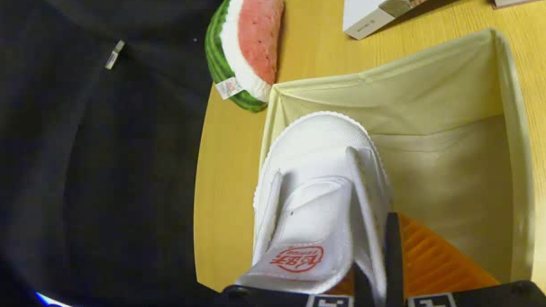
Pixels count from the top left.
- is the camera less than 50 centimeters away from point [141, 69]
(Y/N)
- N
- i need the depth for point [392, 23]
Roughly is fine.
- about 38 centimeters
- How far is point [535, 266] from me, looking through this camera? Roughly is fine.
- about 20 centimeters
